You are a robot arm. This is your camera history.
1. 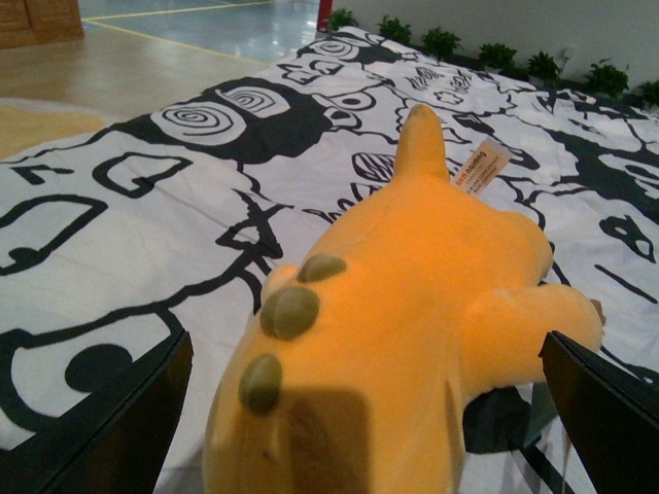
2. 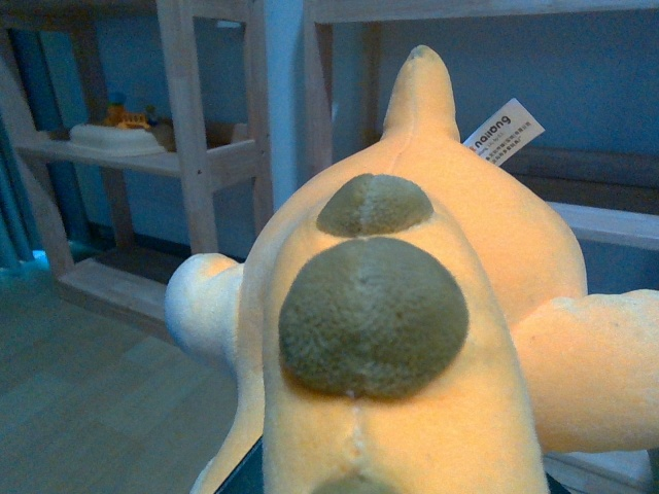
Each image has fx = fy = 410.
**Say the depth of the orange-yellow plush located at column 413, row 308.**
Approx. 5.6 cm

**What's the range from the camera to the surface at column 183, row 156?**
Approx. 74.7 cm

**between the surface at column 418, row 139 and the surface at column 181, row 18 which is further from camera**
The surface at column 181, row 18

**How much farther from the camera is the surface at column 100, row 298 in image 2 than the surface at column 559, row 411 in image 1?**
106.3 cm

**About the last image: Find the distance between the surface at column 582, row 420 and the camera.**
Approx. 9.4 cm

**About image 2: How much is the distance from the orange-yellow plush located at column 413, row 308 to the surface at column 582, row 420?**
Approx. 6.9 cm

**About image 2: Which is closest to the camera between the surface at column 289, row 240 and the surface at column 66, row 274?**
The surface at column 289, row 240

